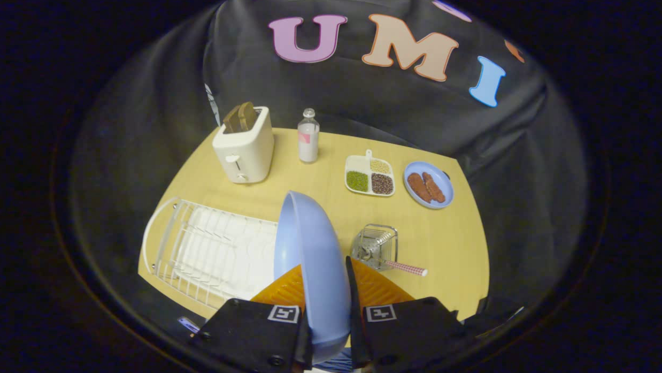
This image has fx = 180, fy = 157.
Give a pixel on a white dish rack, and its distance along the optical axis in cm. If it isn't there, say 'missing'.
[213, 250], 34.0cm
Find the table. Give the pixel, then the depth in cm. If it isn't there, say 'missing'.
[443, 245], 42.3cm
Point to a blue plate, then give the depth in cm. If it isn't there, say 'missing'.
[309, 261], 8.5cm
